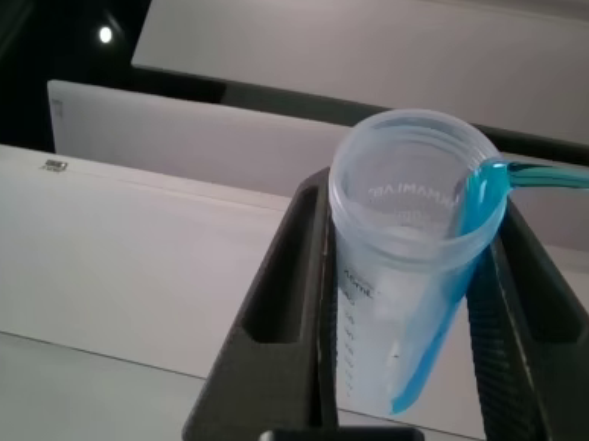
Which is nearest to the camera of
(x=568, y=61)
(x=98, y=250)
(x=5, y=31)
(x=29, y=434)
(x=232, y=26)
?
(x=98, y=250)

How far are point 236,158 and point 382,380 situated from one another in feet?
3.581

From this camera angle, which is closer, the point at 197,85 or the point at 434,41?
the point at 434,41

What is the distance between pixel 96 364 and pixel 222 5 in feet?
3.730

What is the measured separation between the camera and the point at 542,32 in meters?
1.433

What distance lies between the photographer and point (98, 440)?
111.0 centimetres

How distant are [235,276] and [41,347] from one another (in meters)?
0.541

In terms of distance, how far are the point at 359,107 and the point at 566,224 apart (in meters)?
0.753

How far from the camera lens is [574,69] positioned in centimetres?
141.0

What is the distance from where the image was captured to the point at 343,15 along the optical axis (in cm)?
153.5

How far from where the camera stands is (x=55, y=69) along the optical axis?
2.493 metres

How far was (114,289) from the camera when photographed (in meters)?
1.085

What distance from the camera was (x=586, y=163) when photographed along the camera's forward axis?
1.436 m

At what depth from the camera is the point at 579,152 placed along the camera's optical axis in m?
1.441

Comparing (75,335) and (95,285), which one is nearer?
(95,285)

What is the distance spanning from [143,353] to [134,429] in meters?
0.157

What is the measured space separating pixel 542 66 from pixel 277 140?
2.934ft

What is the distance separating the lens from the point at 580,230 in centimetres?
100.0

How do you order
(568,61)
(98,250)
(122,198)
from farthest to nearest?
(568,61) > (98,250) > (122,198)

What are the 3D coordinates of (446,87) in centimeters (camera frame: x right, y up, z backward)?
(46.9, 41.0, -146.1)

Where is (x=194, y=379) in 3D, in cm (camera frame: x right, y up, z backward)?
(-21.6, -34.8, -111.9)

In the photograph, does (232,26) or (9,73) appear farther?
(9,73)

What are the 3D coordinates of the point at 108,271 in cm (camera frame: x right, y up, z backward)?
(-38.0, -10.5, -107.0)
